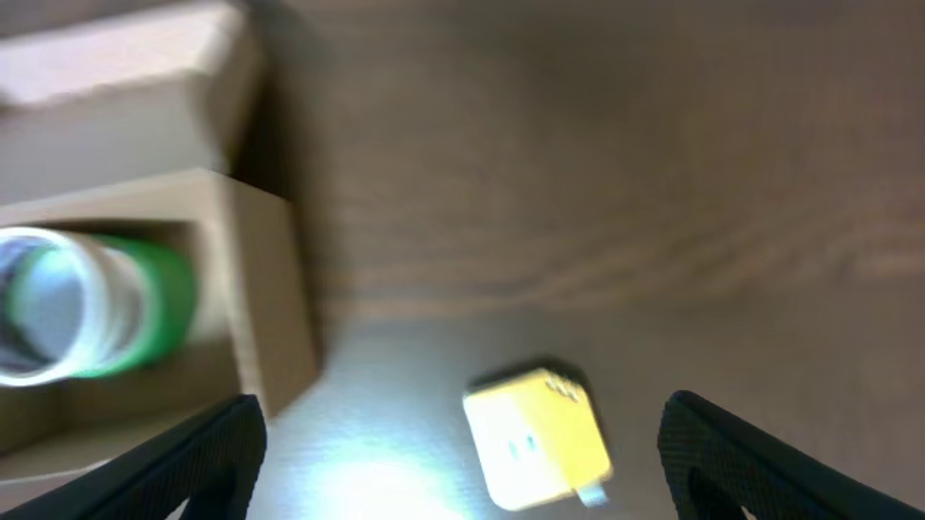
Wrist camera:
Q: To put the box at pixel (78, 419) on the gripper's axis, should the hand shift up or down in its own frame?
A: down
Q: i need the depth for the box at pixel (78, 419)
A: 33.4 centimeters
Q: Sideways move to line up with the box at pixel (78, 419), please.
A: 27.4 centimeters to the left
